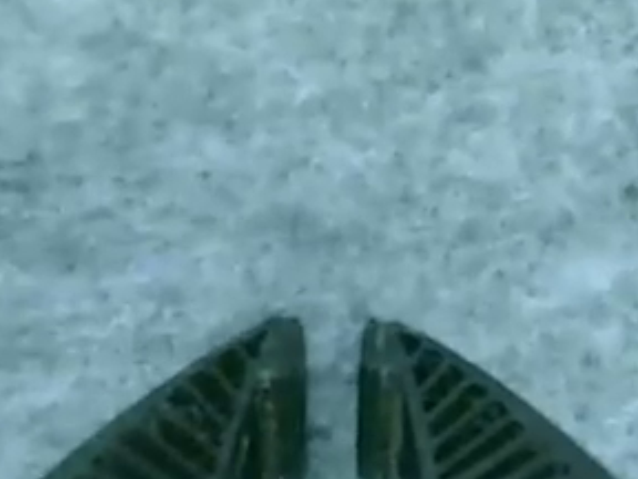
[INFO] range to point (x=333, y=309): 5 inches.
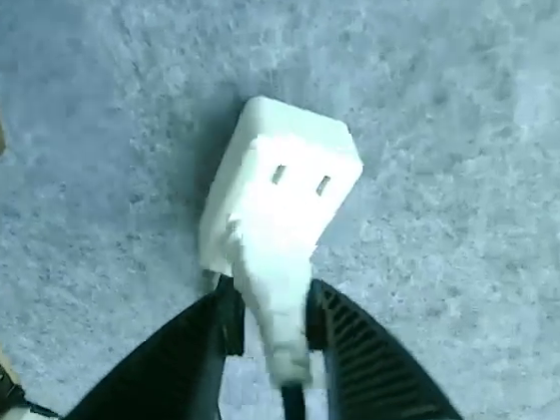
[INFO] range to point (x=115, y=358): 7 inches.
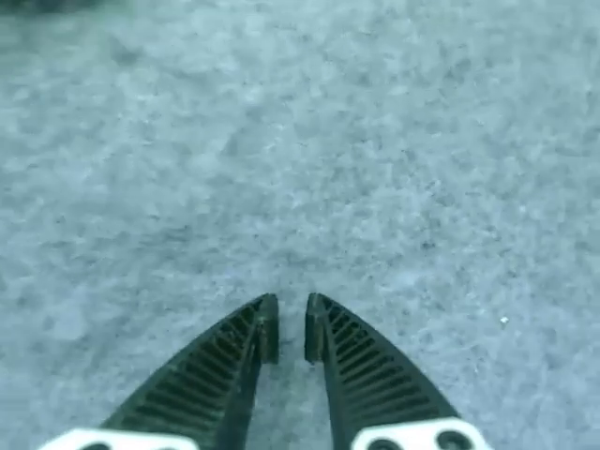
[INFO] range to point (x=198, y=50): 5 inches.
